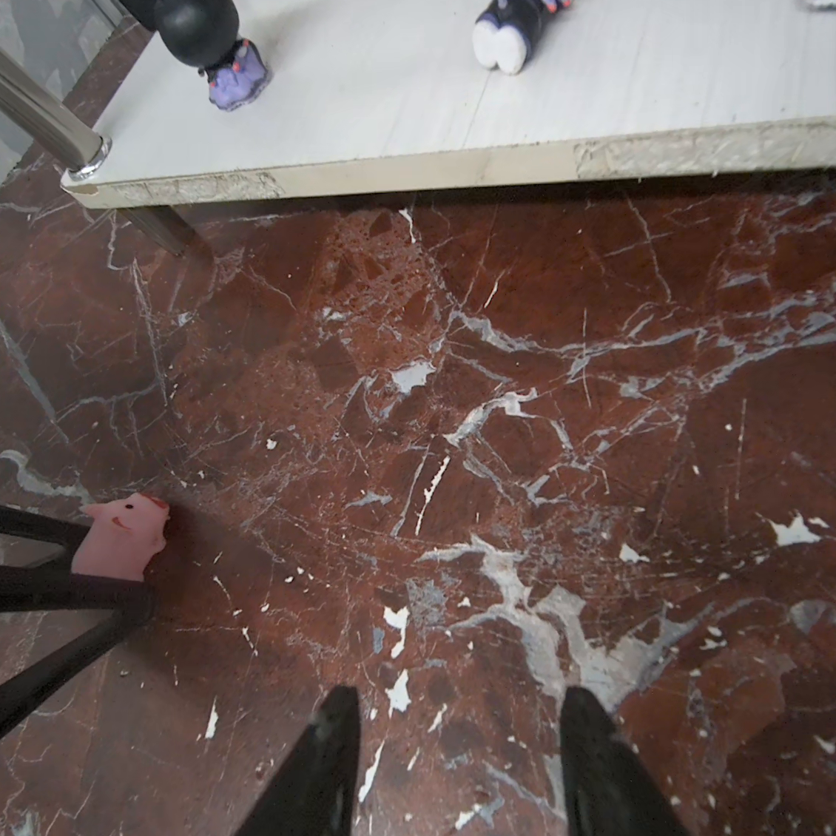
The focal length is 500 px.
1. From where this photo was taken, how far away is the pig at (122,541) in centimetres? Reply in plain English.
The pig at (122,541) sits 22.6 cm from the camera.
2. If the gripper were to line up with the pig at (122,541), would it shift left or right? Reply in plain English.
In this image, the pig at (122,541) sits on the gripper's left.
